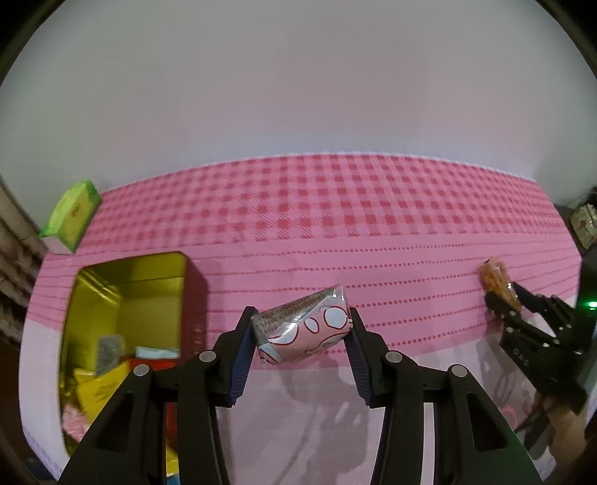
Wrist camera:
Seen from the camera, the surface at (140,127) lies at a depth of 10.2 inches.
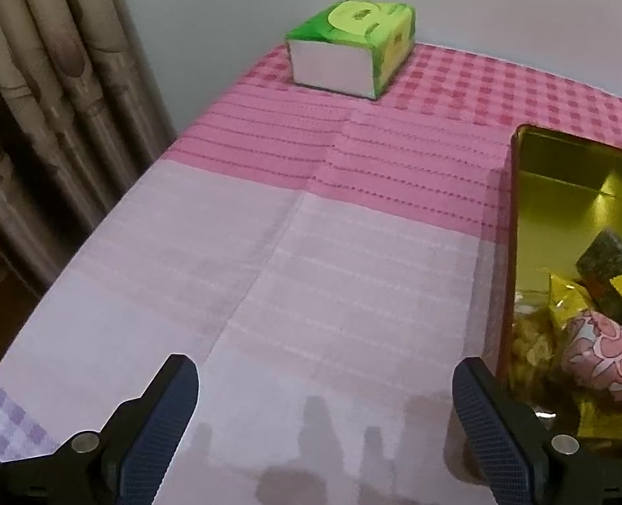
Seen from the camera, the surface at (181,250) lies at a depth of 11.0 inches.
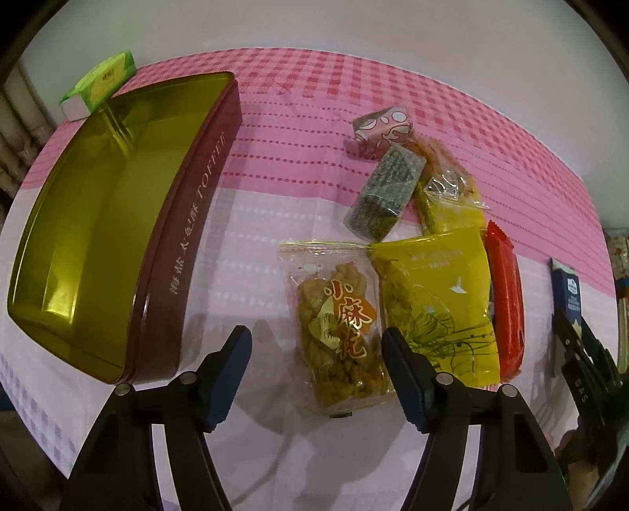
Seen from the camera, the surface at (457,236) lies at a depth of 5.0 inches.
